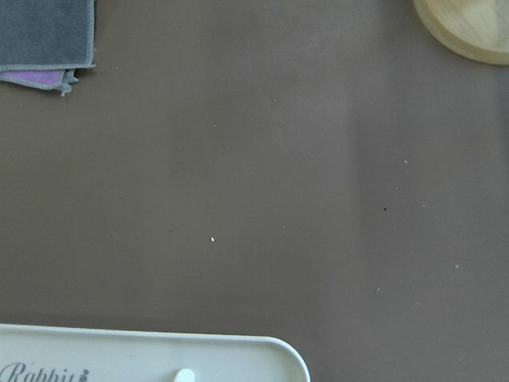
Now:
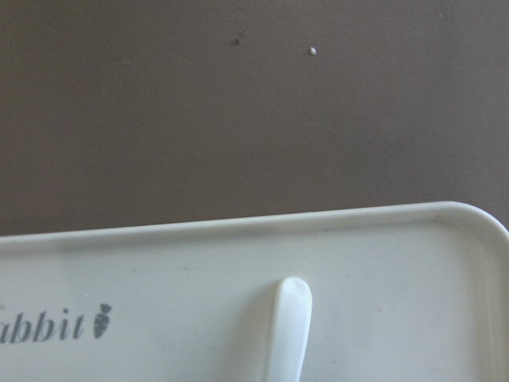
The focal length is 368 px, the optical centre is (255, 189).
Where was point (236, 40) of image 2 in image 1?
[172, 229]
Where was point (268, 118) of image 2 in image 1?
[184, 274]
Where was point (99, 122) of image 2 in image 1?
[96, 266]
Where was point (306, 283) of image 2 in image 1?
[193, 373]
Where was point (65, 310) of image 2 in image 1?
[65, 370]
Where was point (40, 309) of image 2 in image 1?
[52, 367]
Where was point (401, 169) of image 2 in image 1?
[254, 312]
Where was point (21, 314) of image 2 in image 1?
[42, 369]
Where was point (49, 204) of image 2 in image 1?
[65, 308]
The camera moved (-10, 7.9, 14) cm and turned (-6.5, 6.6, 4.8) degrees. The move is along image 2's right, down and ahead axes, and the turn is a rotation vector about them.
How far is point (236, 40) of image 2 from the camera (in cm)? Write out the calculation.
In image 1: (172, 229)
Lens distortion: small
With the camera's turn undone = (172, 229) rotated by (6.5, -6.6, -4.8) degrees = (129, 196)
Parallax in y = 196 - 40 = 156 px
Pixels from centre = 196 - 189 = 7 px
Depth = (focal length · move down - pixels from centre · move ahead) / parallax = (368 · 7.9 - 7 · 14) / 156 = (2907.2 - 98) / 156 = 2809.2 / 156 = 18.0 cm
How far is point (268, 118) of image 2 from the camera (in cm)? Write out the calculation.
In image 1: (184, 274)
Lens distortion: small
With the camera's turn undone = (184, 274) rotated by (6.5, -6.6, -4.8) degrees = (147, 240)
Parallax in y = 240 - 118 = 122 px
Pixels from centre = 240 - 189 = 51 px
Depth = (focal length · move down - pixels from centre · move ahead) / parallax = (368 · 7.9 - 51 · 14) / 122 = (2907.2 - 714) / 122 = 2193.2 / 122 = 18.0 cm
